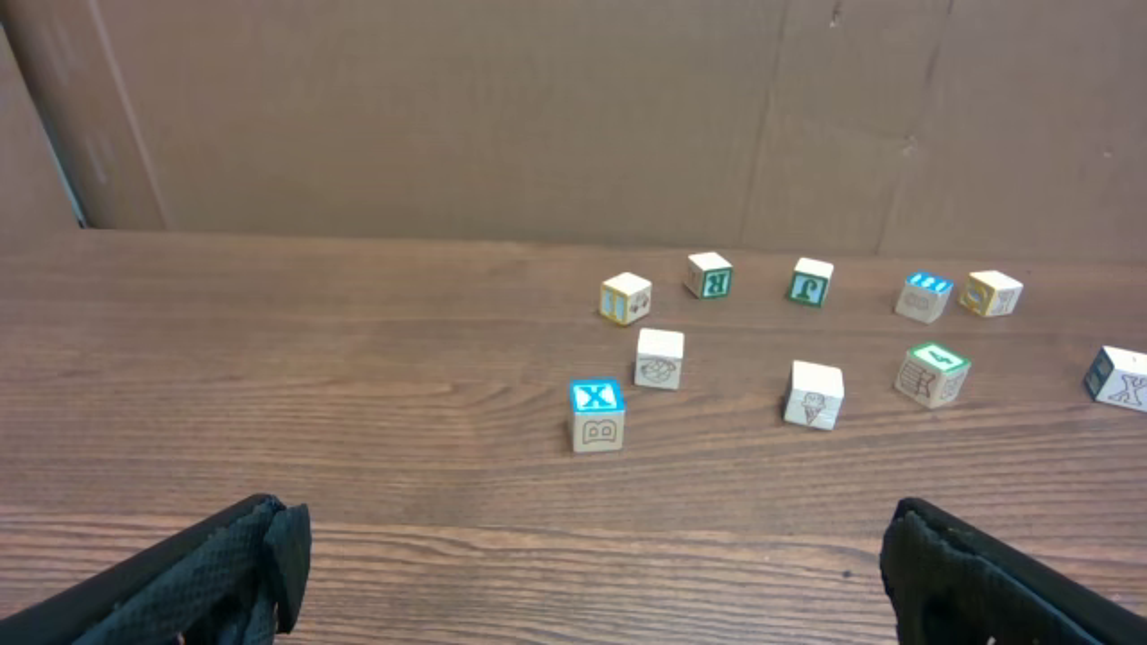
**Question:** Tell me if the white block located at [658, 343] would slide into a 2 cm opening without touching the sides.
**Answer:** no

